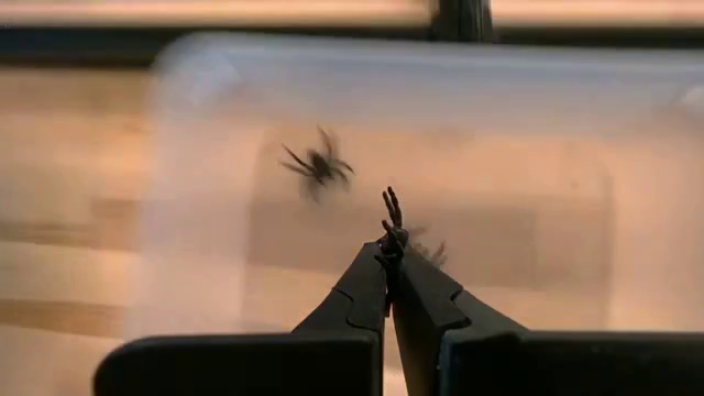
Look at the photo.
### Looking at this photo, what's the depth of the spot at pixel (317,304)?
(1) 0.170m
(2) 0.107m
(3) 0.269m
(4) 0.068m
(1)

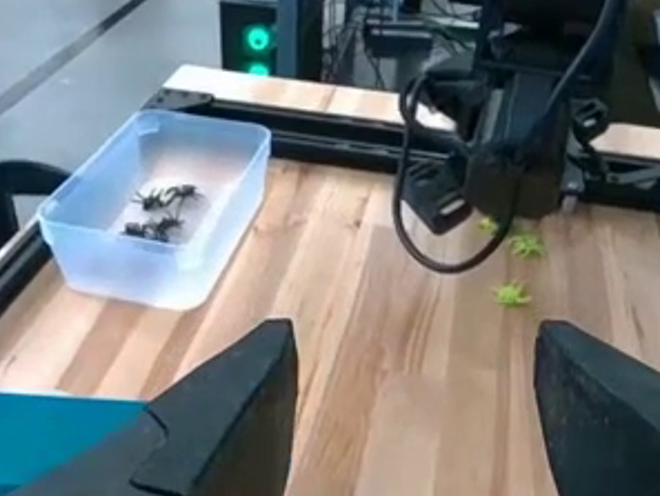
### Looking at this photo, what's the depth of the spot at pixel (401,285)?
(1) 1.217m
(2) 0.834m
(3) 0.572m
(3)

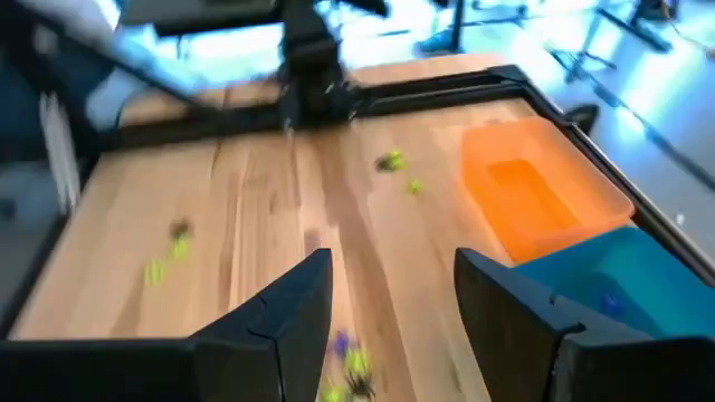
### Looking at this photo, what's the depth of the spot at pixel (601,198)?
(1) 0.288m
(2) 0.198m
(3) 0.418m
(3)

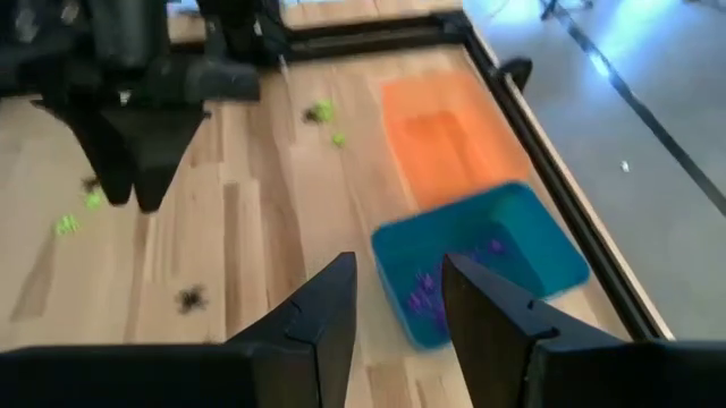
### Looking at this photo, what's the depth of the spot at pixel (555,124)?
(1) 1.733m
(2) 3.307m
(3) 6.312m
(1)

